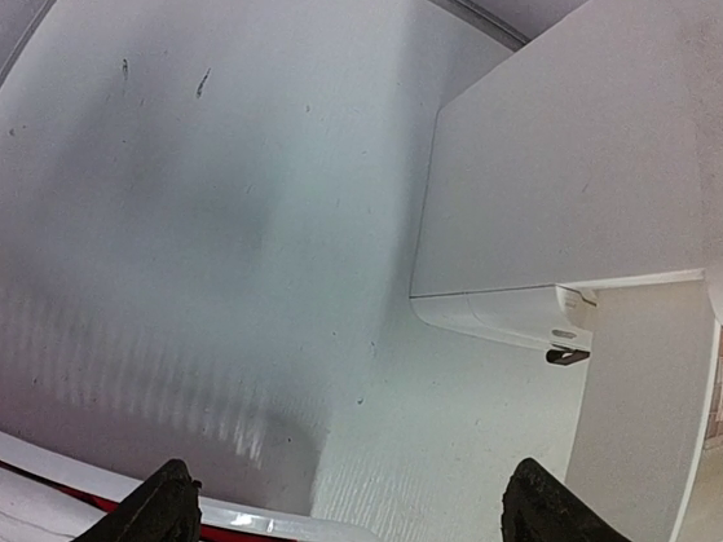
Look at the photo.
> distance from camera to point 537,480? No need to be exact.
Roughly 3 inches
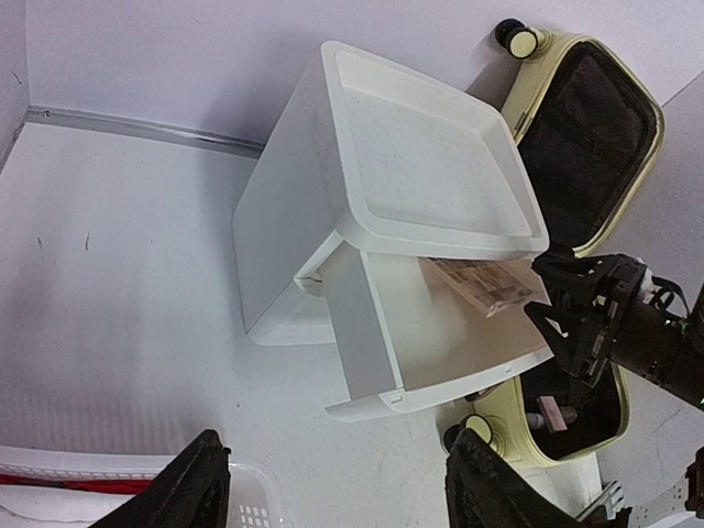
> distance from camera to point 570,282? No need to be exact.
Roughly 11 inches
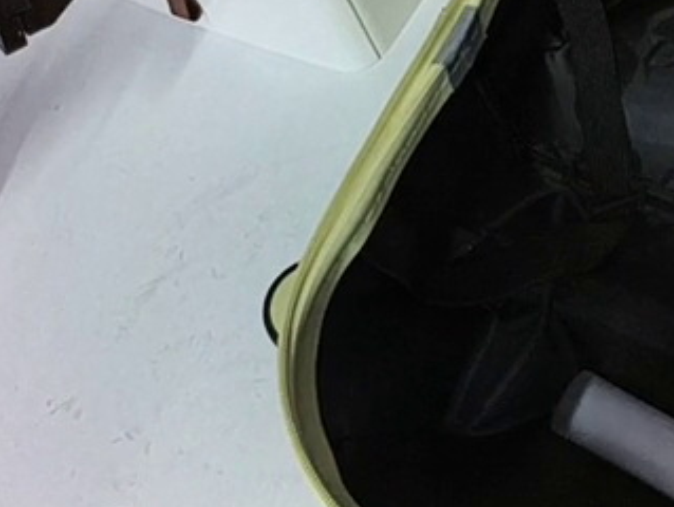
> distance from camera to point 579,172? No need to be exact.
Roughly 14 inches
